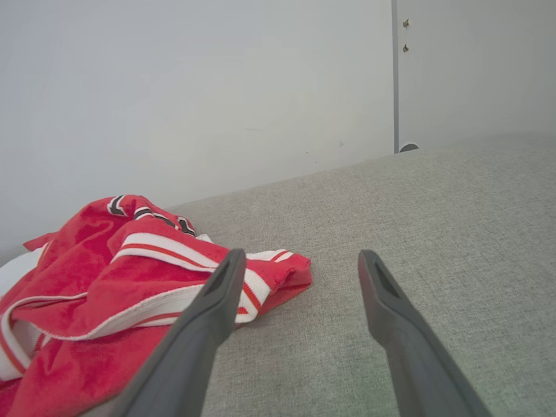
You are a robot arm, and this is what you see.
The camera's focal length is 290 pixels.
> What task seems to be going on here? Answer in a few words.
Possibly picking up or folding fabric
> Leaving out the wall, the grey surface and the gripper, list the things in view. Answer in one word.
Cloth
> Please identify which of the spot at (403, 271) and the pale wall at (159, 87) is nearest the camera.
The spot at (403, 271).
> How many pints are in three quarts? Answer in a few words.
Six pints
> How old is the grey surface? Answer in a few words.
Can't tell from the photo
